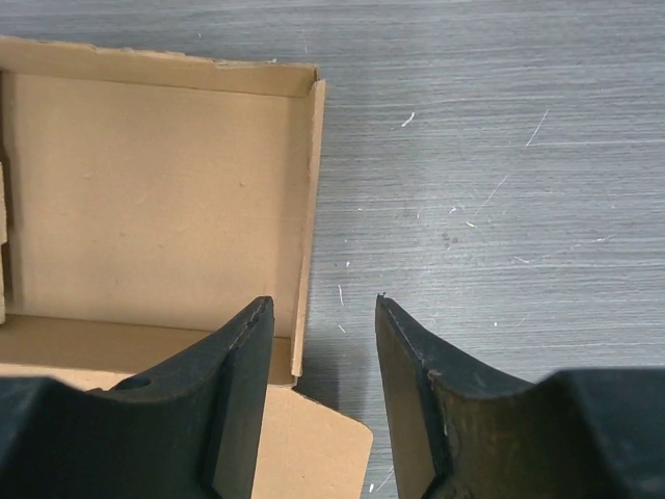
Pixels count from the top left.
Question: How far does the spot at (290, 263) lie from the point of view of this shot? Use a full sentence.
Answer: Looking through the camera, the spot at (290, 263) is about 306 millimetres away.

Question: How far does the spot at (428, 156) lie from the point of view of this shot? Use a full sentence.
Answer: Looking through the camera, the spot at (428, 156) is about 293 millimetres away.

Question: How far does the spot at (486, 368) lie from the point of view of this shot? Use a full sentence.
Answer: Looking through the camera, the spot at (486, 368) is about 82 millimetres away.

